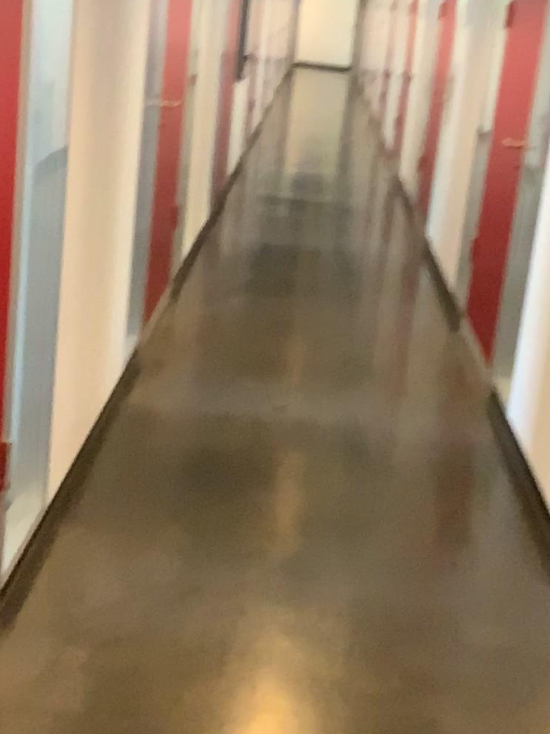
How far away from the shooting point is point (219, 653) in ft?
9.38

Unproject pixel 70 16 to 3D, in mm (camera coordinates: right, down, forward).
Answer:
(-495, -845, 2833)

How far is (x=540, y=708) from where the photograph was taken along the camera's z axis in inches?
109

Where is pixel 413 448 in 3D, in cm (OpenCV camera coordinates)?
(50, 29, 425)

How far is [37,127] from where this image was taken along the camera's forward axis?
257cm

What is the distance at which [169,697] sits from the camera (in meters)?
2.66

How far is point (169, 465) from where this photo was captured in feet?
12.7

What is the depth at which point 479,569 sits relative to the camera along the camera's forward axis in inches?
135

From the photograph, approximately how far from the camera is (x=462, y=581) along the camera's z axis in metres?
3.34

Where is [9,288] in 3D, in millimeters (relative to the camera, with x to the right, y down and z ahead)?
(-572, -171, 2568)

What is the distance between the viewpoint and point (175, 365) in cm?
487

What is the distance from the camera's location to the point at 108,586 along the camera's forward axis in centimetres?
310
